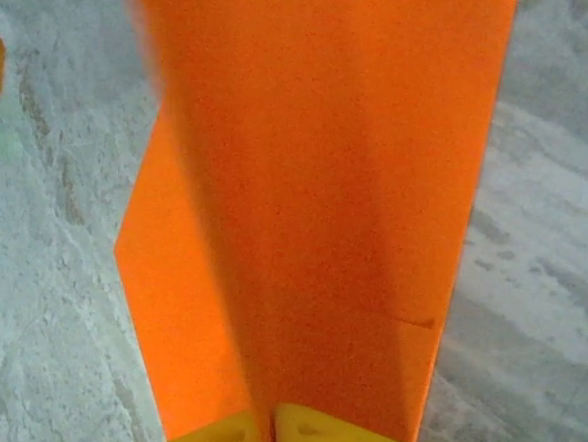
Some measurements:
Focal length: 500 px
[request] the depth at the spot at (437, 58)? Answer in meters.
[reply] about 0.105 m
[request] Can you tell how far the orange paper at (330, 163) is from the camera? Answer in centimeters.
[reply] about 11.4 cm
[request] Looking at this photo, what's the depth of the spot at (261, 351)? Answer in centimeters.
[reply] about 11.3 cm
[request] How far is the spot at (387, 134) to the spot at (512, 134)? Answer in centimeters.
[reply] about 2.5 cm
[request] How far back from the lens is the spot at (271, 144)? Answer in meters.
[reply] about 0.126 m
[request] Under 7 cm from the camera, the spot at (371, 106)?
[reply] nope
